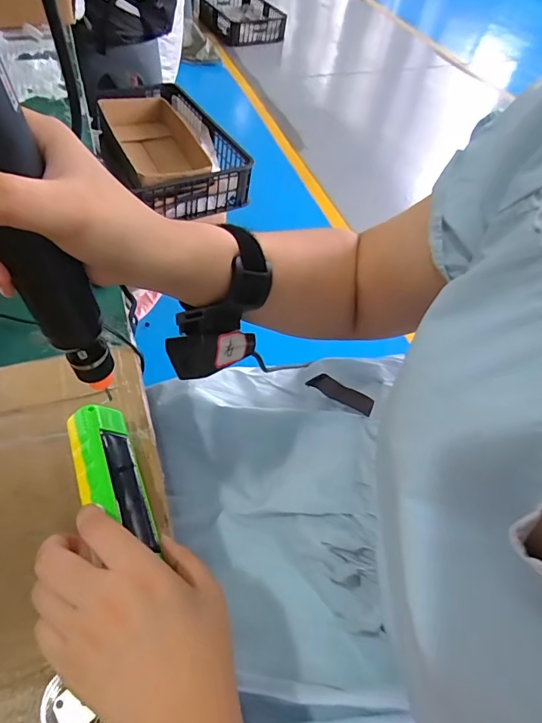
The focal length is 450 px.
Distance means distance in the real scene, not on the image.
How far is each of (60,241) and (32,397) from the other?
227 mm

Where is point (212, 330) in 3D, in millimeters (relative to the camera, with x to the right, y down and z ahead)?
(-42, -21, 293)

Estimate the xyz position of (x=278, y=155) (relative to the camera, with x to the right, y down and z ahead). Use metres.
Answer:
(0.011, -1.110, 2.404)

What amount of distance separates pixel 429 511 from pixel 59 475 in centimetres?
26.7

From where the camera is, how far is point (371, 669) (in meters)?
0.347

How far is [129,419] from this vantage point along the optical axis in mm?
372

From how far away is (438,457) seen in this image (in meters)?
0.220

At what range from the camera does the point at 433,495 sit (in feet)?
0.716

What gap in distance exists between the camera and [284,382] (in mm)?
535

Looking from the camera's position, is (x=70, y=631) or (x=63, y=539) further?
(x=63, y=539)

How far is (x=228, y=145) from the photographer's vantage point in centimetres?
126.4

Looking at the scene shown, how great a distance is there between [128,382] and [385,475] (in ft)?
0.801

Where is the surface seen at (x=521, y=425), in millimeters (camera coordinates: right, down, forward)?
(98, 25, 196)

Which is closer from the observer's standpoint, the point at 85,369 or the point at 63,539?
the point at 63,539

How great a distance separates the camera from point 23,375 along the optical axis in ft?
1.237

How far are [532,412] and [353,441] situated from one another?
0.235 metres

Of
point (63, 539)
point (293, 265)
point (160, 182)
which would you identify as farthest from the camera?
point (160, 182)

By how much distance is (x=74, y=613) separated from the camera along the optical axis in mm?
223

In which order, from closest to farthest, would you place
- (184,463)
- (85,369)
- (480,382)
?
(480,382), (85,369), (184,463)

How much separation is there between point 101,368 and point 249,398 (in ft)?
0.840

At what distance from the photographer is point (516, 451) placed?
197 millimetres

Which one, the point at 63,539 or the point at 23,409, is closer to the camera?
the point at 63,539

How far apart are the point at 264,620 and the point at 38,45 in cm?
98.5
